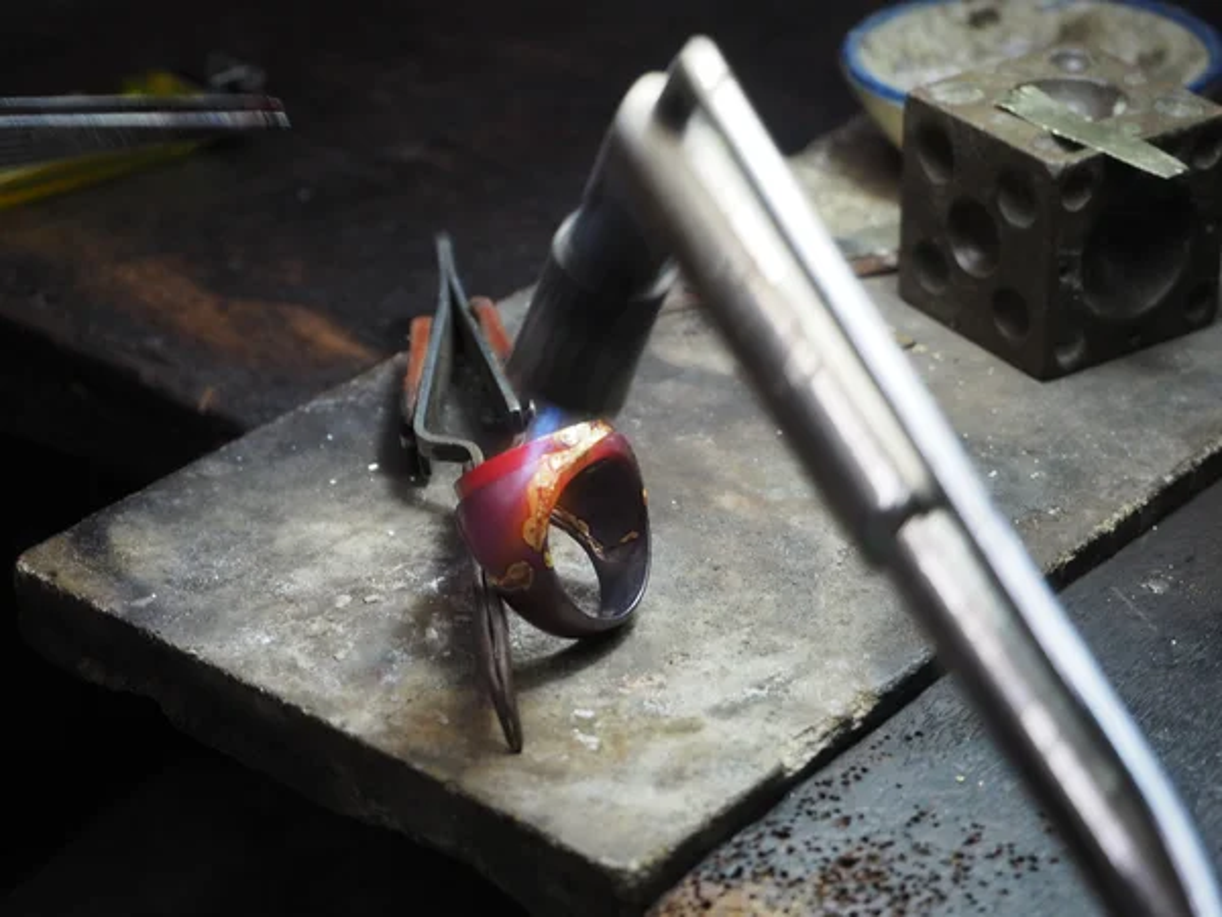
Query: What's the minimum gripper opening that fits around the glowing red ring?
Result: 1.0 in
Query: Of the drilled hole in steel block at column 1137, row 253 and the glowing red ring, which sits deeper in the scene?
Result: the drilled hole in steel block
Query: how long is the drilled hole in steel block at column 1137, row 253 actually, not in the image
Result: 1.0 in
Query: Could you tell me how far apart the drilled hole in steel block at column 1137, row 253 and the glowing red ring at column 577, row 506 really are?
Result: 4.9 in
